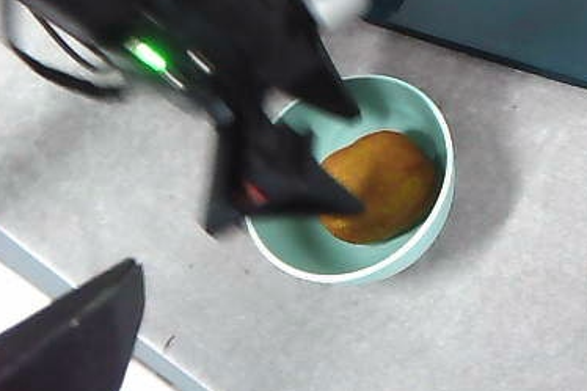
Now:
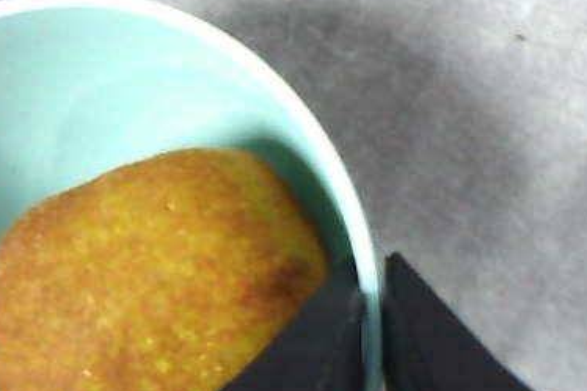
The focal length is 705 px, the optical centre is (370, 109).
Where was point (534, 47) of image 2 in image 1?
[519, 109]
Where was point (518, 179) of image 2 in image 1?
[513, 155]
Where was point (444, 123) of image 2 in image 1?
[485, 137]
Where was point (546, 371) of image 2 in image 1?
[523, 220]
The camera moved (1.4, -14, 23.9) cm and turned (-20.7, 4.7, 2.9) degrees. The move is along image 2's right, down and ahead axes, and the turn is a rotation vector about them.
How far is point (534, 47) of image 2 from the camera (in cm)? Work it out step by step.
Match in image 1: (519, 109)
Lens distortion: small
Without the rotation = (519, 109) rotated by (20.7, -4.7, -2.9) degrees = (460, -162)
Shift in y = -162 - 47 = -209 px
Pixels from centre = -162 - 109 = -271 px
Depth = (focal length * move down - pixels from centre * move ahead) / shift = (705 * (-14) - (-271) * 23.9) / (-209) = (-9870 - (-6476.9)) / (-209) = -3393.1 / (-209) = 16.2 cm
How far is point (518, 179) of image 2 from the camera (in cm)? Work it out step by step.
Match in image 1: (513, 155)
Lens distortion: small
Without the rotation = (513, 155) rotated by (20.7, -4.7, -2.9) degrees = (454, -111)
Shift in y = -111 - 179 = -290 px
Pixels from centre = -111 - 109 = -220 px
Depth = (focal length * move down - pixels from centre * move ahead) / shift = (705 * (-14) - (-220) * 23.9) / (-290) = (-9870 - (-5258)) / (-290) = -4612 / (-290) = 15.9 cm
